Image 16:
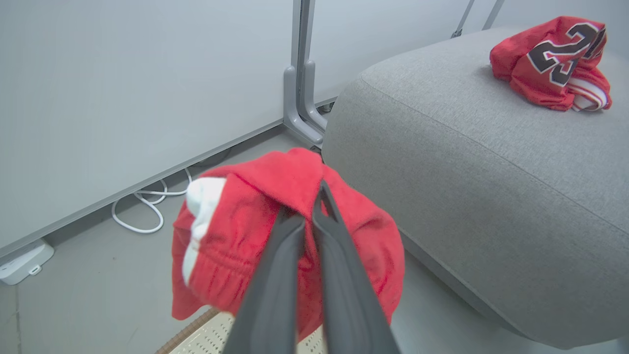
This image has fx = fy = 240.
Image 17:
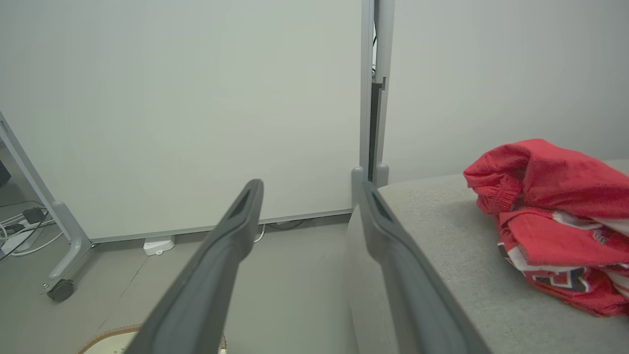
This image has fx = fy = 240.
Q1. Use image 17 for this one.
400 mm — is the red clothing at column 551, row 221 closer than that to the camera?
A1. Yes

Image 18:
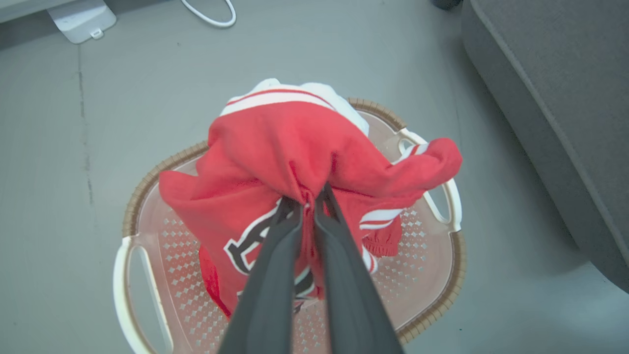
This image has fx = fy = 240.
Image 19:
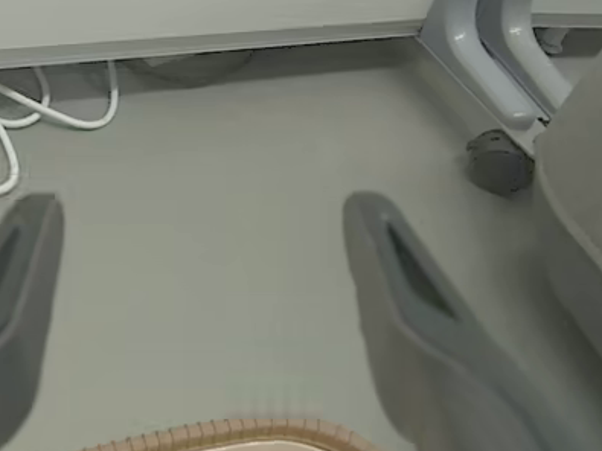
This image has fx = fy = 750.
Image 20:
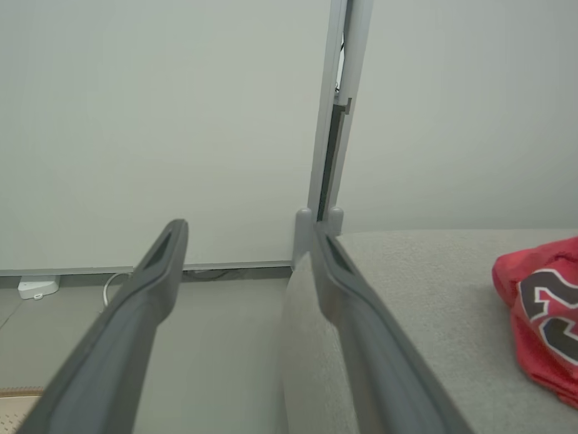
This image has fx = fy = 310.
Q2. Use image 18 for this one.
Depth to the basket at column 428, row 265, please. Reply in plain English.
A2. 253 mm or so.

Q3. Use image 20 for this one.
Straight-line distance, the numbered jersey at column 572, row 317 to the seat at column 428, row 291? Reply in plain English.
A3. The distance is about 134 mm.

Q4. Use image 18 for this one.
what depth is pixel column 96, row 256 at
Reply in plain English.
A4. I'd estimate 333 mm.

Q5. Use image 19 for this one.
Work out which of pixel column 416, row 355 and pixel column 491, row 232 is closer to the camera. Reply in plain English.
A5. Pixel column 416, row 355 sits closer.

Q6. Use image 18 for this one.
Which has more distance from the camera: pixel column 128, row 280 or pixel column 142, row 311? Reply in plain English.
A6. That would be pixel column 142, row 311.

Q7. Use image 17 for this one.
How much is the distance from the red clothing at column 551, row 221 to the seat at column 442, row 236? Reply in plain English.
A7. That's roughly 120 mm.

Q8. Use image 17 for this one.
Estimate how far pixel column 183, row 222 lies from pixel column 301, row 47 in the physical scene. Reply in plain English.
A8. About 656 mm.

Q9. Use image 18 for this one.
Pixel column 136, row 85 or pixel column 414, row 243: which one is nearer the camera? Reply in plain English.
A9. It's pixel column 414, row 243.

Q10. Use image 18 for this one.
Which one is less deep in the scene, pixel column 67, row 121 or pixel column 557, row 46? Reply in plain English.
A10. The closer one is pixel column 557, row 46.

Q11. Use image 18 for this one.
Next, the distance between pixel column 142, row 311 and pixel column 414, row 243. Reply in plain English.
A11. Roughly 370 mm in a straight line.

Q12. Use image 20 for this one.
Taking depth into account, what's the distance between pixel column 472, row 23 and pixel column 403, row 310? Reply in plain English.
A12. Just about 587 mm.

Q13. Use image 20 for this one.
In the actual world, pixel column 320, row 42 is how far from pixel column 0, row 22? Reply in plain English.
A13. They're about 577 mm apart.

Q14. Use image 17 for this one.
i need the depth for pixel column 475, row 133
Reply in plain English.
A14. The camera is 720 mm from pixel column 475, row 133.

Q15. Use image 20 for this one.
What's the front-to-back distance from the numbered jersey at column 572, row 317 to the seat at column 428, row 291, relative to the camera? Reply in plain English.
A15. The seat at column 428, row 291 is farther by 123 mm.

